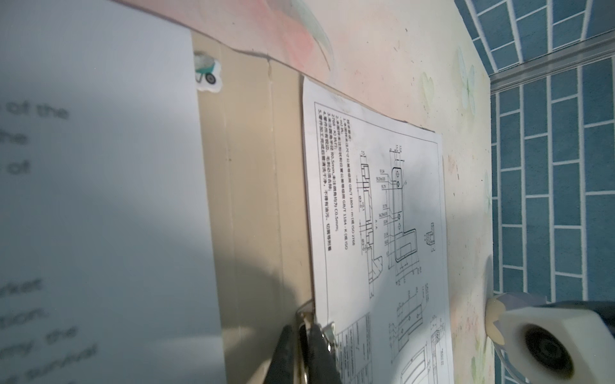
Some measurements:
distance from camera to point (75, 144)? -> 5.6 cm
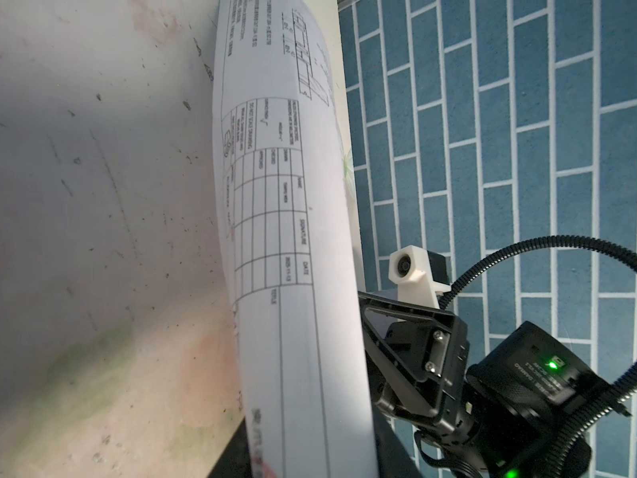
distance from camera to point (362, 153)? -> 48.4 cm
